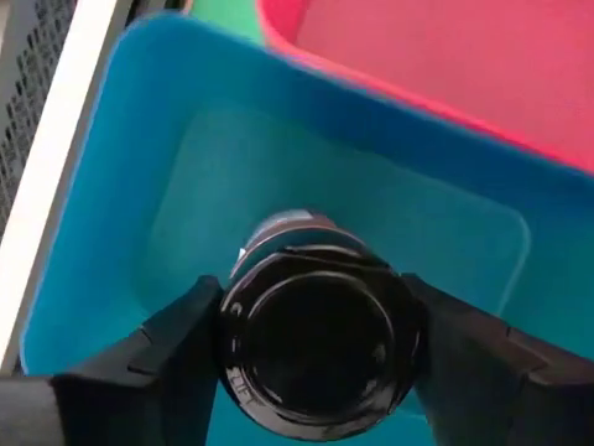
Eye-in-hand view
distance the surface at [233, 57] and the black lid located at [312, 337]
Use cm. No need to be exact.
9
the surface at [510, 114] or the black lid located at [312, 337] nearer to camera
black lid located at [312, 337]
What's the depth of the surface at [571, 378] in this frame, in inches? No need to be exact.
2
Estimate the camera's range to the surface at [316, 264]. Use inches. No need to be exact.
3
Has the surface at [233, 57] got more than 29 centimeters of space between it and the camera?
no
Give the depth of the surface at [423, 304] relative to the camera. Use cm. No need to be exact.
9
